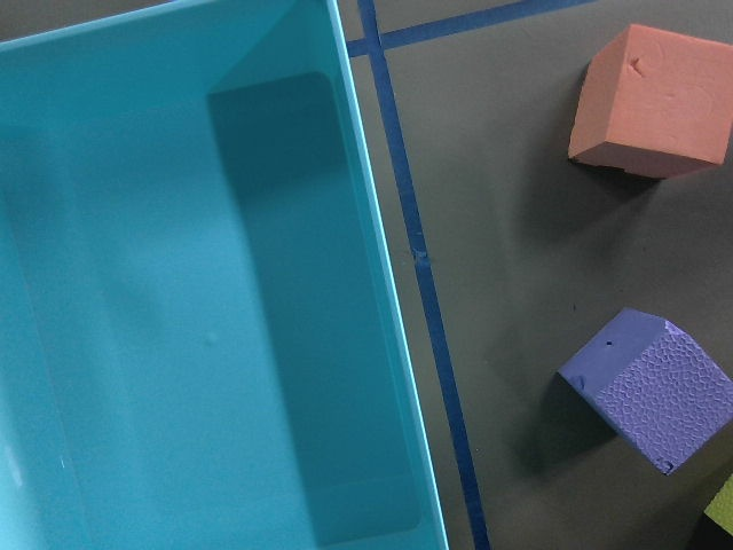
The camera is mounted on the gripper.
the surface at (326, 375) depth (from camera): 346 mm
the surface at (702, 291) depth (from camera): 337 mm
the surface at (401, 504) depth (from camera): 353 mm
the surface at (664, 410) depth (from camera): 288 mm
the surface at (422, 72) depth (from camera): 330 mm
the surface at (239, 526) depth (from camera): 355 mm
